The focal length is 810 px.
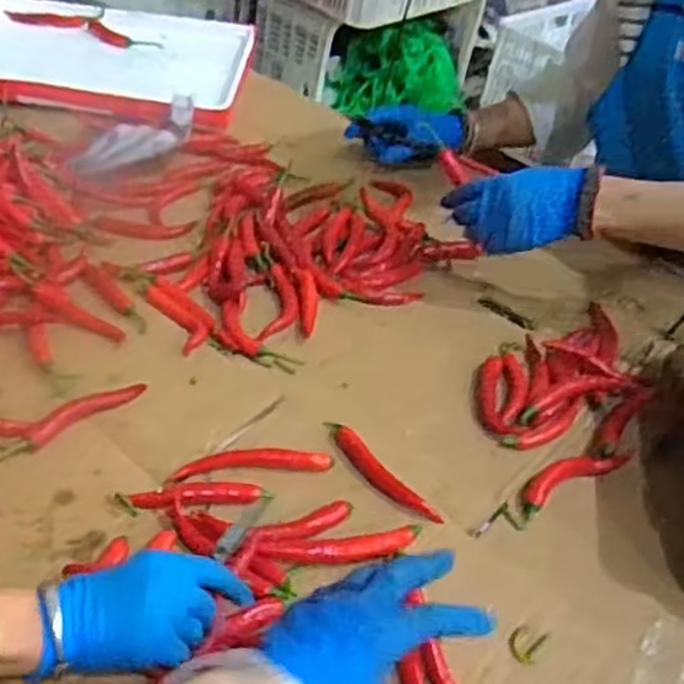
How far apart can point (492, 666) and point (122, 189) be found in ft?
2.358

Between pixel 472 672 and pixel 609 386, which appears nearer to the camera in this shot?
pixel 472 672

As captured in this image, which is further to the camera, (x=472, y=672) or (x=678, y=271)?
(x=678, y=271)

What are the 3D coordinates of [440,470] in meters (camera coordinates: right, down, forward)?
(0.087, 0.118, 0.739)

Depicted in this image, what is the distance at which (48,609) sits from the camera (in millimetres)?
455

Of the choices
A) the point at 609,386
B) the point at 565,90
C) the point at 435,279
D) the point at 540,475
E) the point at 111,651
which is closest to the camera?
the point at 111,651

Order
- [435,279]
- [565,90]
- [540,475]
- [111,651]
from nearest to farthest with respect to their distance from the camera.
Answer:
[111,651]
[540,475]
[435,279]
[565,90]

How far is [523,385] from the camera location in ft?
2.730

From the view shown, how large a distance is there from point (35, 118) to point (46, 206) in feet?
0.679

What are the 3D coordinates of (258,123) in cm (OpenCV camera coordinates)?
(-12.8, -31.5, 122.9)

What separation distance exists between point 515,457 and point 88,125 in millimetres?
668

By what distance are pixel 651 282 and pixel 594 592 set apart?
0.519m

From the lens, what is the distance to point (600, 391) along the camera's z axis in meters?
0.843

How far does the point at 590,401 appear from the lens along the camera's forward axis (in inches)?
33.25

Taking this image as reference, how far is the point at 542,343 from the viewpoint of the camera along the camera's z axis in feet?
2.894

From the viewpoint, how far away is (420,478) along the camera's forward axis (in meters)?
0.730

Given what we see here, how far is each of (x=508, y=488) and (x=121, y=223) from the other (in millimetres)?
522

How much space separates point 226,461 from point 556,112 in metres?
0.757

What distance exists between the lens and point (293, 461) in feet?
2.255

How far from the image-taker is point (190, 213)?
1.016m

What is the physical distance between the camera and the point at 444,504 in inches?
27.94

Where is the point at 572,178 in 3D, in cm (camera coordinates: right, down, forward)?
(21.4, -15.1, 83.2)

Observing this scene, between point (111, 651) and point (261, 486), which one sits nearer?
point (111, 651)
